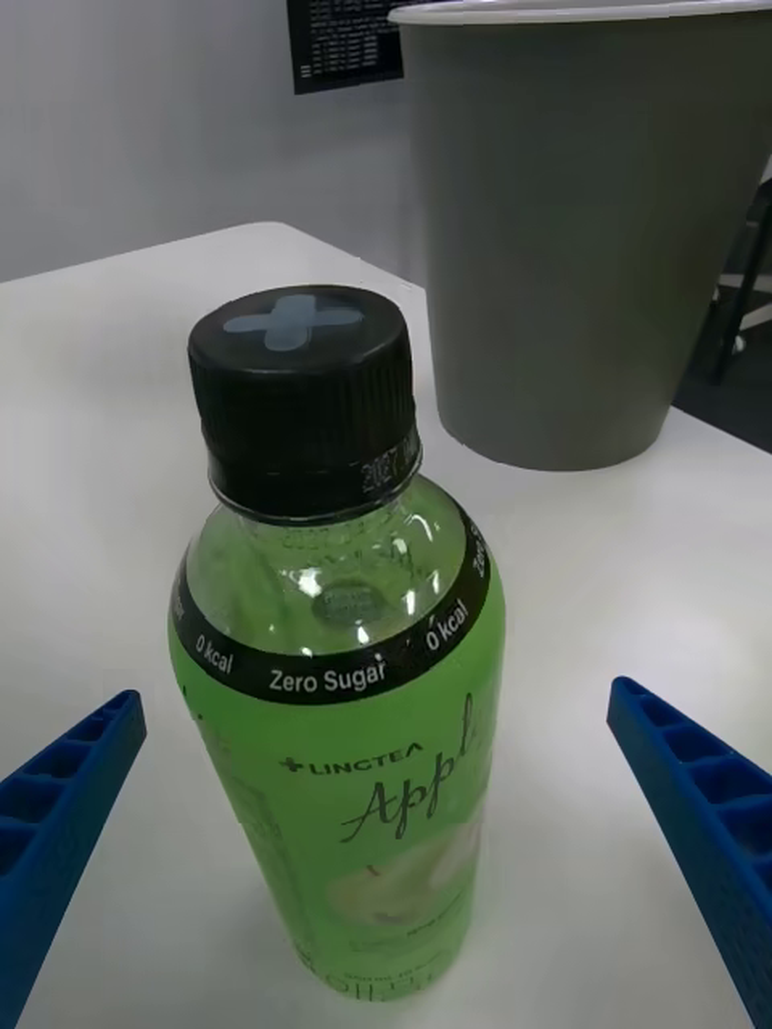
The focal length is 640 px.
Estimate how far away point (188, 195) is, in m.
1.56
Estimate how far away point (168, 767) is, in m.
0.26
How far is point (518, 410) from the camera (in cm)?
37.7
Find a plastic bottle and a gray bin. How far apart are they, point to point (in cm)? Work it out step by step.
Plastic bottle: at (338, 676), depth ≈ 9.3 cm
Gray bin: at (581, 243), depth ≈ 29.7 cm
Offset across the image ≈ 18.4 cm
Depth offset = 29.7 - 9.3 = 20.4 cm
Distance = √(offset across the image² + depth offset²) = √(18.4² + 20.4²) = 27.5 cm
